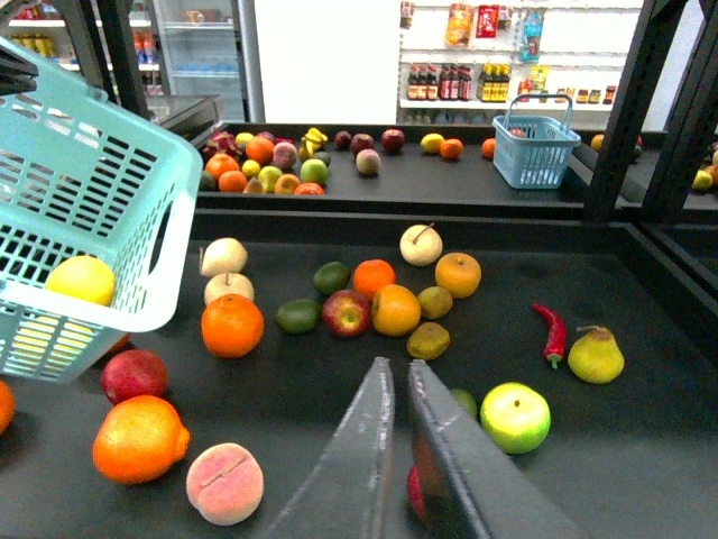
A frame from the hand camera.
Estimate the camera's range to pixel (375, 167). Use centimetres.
I'd say 142.6 cm.
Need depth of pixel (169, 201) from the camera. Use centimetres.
Its depth is about 52.2 cm.
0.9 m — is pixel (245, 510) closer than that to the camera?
Yes
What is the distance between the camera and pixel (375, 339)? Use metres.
Its depth is about 0.759 m.
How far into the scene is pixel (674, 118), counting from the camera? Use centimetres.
The depth is 92.9 cm.
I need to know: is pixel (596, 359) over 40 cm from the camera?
Yes
